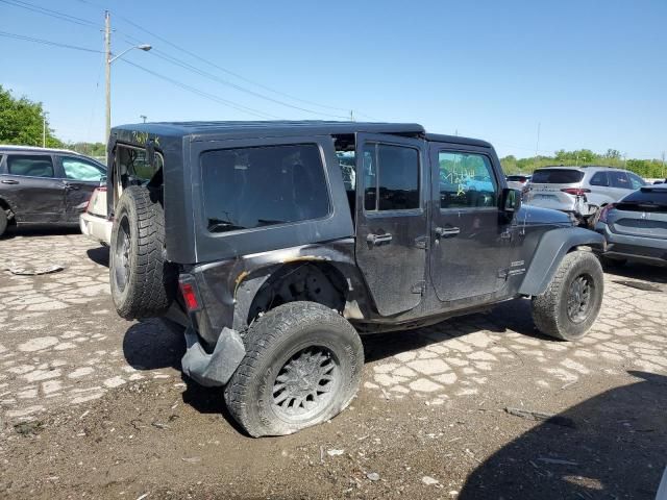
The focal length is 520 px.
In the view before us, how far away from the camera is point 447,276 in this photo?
402cm

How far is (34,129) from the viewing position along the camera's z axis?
39625 mm

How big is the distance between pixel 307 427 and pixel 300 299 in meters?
0.81

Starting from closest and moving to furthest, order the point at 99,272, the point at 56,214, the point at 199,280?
the point at 199,280
the point at 99,272
the point at 56,214

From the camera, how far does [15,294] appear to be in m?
5.96

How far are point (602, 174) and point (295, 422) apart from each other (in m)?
11.9

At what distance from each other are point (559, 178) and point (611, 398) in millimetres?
9642

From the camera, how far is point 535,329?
5.35 m

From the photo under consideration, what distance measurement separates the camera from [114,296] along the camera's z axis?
3.41m

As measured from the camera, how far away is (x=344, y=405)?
3.37m

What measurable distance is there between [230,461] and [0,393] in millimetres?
1907

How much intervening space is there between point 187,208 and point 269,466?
1.48 meters

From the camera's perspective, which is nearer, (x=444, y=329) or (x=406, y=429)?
(x=406, y=429)

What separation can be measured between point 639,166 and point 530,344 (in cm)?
4485

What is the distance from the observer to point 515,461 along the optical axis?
296 cm

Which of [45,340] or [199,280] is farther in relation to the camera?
[45,340]

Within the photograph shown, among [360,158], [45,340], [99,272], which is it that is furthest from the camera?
[99,272]

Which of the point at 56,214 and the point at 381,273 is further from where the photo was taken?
the point at 56,214

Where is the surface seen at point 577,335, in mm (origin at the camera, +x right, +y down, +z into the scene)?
(2372, 835, 5039)

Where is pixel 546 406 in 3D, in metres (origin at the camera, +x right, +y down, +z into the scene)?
(1.50, 1.11, 3.67)

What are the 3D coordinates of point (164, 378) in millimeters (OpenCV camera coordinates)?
(-1282, 974, 3930)

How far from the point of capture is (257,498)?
2580mm

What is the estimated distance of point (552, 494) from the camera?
105 inches
